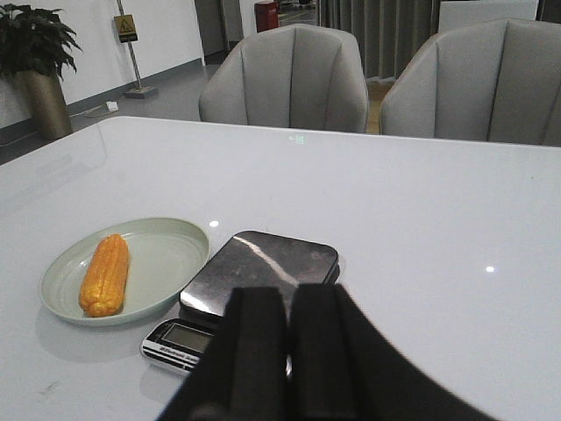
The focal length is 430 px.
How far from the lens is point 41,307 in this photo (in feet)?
1.66

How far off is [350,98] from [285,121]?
0.26 metres

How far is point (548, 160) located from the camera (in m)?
0.73

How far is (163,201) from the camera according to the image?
0.71 meters

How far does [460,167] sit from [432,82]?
428 mm

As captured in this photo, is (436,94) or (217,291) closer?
(217,291)

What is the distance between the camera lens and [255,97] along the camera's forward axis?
128.6cm

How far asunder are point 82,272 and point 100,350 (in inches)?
5.44

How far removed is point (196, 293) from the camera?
17.50 inches

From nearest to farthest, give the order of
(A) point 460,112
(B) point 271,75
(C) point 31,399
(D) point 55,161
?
(C) point 31,399 < (D) point 55,161 < (A) point 460,112 < (B) point 271,75

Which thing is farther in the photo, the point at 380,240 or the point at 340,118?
the point at 340,118

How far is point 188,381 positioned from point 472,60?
1153mm

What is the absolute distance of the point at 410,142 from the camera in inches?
33.18

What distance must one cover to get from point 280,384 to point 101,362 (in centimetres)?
41.2

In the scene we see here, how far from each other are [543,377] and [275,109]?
104.3 cm

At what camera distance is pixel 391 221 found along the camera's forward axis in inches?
23.71

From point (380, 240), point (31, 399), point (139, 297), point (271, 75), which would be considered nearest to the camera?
point (31, 399)

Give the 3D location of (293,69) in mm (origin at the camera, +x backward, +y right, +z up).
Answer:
(-1254, 44, 378)

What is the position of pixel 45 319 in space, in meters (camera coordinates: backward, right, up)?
(-0.487, -0.260, -0.133)

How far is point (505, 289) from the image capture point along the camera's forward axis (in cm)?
46.9

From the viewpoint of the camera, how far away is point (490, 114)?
1072 millimetres

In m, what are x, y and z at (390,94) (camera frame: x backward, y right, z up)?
(-1.080, 0.280, 0.264)

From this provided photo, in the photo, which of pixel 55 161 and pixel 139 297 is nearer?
pixel 139 297
